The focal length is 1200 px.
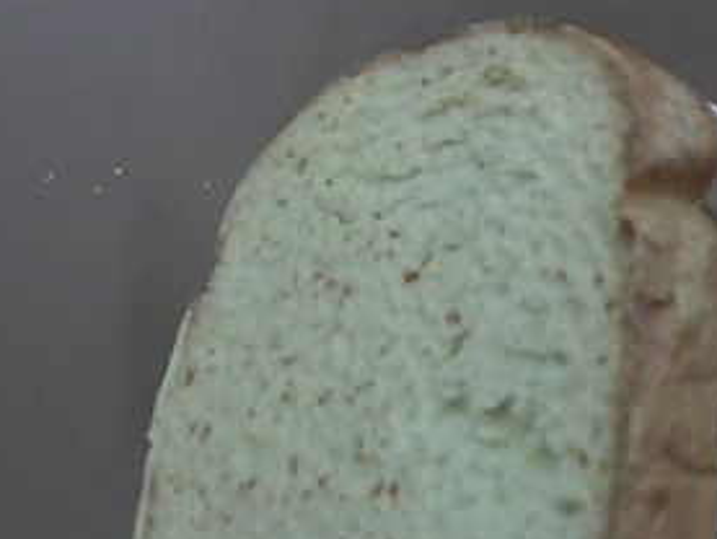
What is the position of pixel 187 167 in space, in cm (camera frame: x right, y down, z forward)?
(-4.6, -2.8, 33.2)

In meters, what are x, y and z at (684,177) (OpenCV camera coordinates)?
(0.043, -0.012, 0.156)

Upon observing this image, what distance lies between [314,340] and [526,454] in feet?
0.13

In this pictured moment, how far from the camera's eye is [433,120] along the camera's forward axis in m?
0.17

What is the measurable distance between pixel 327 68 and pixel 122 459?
0.12 meters

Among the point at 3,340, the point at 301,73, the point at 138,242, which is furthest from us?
the point at 3,340

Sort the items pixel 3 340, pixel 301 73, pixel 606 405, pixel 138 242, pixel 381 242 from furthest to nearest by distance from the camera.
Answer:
pixel 3 340
pixel 138 242
pixel 301 73
pixel 381 242
pixel 606 405

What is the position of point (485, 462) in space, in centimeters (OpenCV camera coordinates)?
(1.6, 2.5, 15.6)

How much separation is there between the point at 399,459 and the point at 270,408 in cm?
2.5

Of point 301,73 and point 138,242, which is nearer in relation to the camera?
point 301,73

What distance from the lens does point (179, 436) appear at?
19.3cm

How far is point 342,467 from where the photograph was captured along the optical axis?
0.17 m

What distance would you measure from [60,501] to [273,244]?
0.603 feet

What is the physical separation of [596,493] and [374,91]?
69 millimetres

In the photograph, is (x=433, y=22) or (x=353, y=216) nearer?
(x=353, y=216)

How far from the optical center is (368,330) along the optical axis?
0.563 ft

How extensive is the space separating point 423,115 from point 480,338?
0.04 metres

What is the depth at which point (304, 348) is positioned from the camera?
17.9 centimetres

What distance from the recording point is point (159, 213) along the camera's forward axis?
13.22 inches

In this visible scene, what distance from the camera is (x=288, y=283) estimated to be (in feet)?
0.60

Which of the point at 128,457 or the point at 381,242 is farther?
the point at 128,457

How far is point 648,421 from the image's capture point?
0.472ft

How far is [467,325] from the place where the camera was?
0.529 feet
